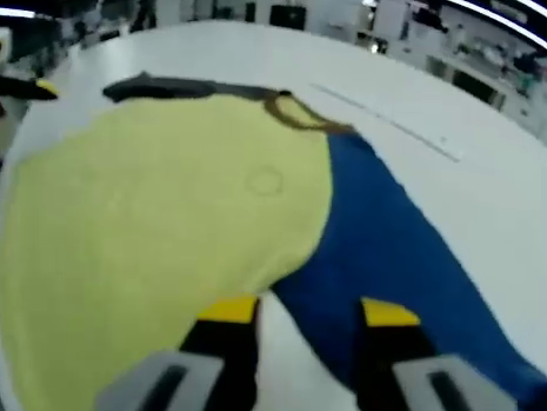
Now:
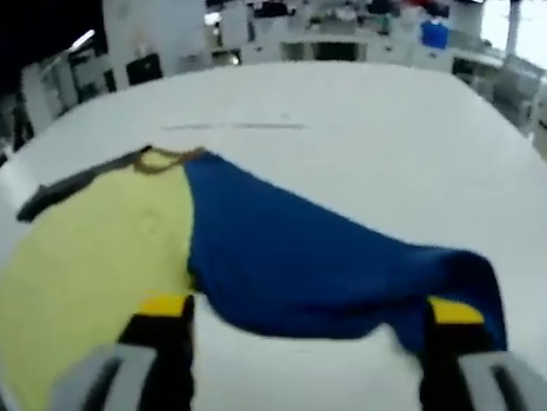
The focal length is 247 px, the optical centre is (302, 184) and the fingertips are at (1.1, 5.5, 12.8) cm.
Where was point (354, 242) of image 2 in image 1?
[471, 316]
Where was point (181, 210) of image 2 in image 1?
[314, 187]
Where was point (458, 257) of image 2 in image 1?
out of view
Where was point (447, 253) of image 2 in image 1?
[542, 381]
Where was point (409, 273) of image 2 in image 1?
[505, 383]
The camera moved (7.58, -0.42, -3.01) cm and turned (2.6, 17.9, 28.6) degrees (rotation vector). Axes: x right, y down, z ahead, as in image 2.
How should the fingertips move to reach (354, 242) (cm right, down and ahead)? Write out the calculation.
Match in image 1: (471, 316)
Lens distortion: too large to triangulate
Estimated depth: about 19.5 cm
Right of the camera: about 4.2 cm
Down from the camera: about 4.7 cm
From the fingertips = (right, down, depth) - fingertips = (4.2, 4.7, 19.5) - (1.1, 5.5, 12.8) = (3.1, -0.8, 6.7) cm
Is that point where the fingertips would close? no
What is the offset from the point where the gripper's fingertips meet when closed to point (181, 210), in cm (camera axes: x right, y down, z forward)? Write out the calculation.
Match in image 1: (314, 187)
Lens distortion: too large to triangulate
Estimated depth: about 23.5 cm
Right of the camera: about -12.6 cm
Down from the camera: about 2.6 cm
From the fingertips = (right, down, depth) - fingertips = (-12.6, 2.6, 23.5) - (1.1, 5.5, 12.8) = (-13.7, -2.9, 10.7) cm
Is that point where the fingertips would close? no
